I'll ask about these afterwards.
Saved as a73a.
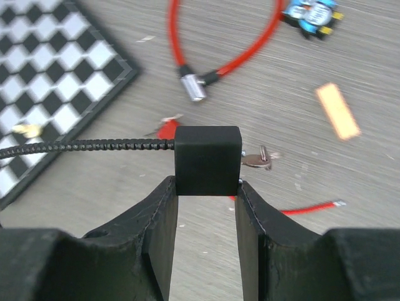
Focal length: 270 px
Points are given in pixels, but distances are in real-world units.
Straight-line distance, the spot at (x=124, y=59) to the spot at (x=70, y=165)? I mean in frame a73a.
7.4 in.
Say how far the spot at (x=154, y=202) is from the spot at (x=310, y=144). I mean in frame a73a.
12.3 in.
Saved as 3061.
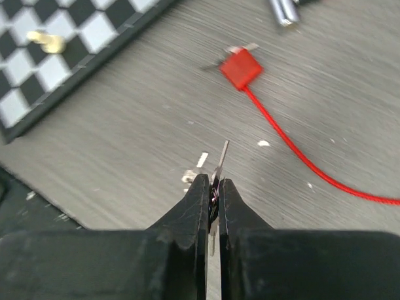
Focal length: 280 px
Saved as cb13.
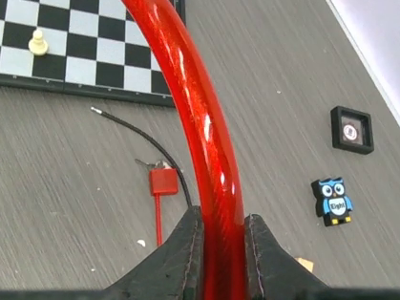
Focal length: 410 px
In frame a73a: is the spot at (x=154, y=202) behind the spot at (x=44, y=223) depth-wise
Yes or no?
No.
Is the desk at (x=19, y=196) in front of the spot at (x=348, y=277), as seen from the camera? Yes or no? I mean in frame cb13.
Yes.
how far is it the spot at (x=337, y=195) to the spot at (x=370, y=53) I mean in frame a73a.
7.9 in.
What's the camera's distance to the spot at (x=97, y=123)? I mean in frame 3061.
13.8 in.
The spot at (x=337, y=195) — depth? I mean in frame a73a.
13.8 in.
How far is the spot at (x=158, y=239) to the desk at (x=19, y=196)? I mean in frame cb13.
6.5 in.
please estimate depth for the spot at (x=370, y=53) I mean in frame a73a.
14.1 in.
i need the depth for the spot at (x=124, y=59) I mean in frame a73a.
16.3 in.
